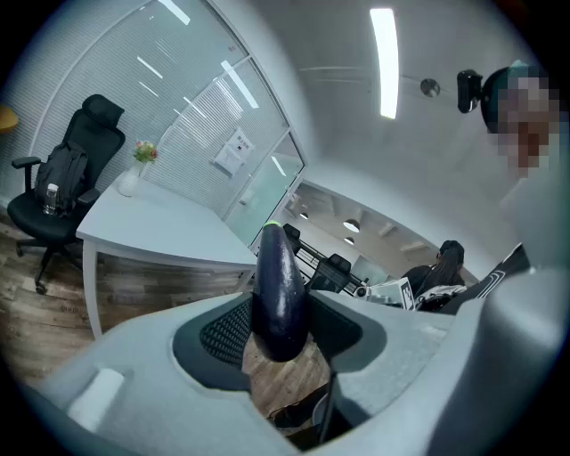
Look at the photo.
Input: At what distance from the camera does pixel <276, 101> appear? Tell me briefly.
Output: It's roughly 139 cm from the lens.
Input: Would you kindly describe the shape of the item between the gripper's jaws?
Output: It is long and rounded, tapering toward its far end.
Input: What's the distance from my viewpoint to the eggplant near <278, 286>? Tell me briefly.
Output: Its depth is about 10 cm.
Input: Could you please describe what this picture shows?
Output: A gripper holds a dark purple eggplant in an office with a white table, a small vase of flowers, a black chair with a backpack on it, and glass partitions, while people are visible on the right.
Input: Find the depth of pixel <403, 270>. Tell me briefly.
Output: The depth is 439 cm.
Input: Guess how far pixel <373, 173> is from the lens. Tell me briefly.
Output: Roughly 221 cm.
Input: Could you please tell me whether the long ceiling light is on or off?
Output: Switched on
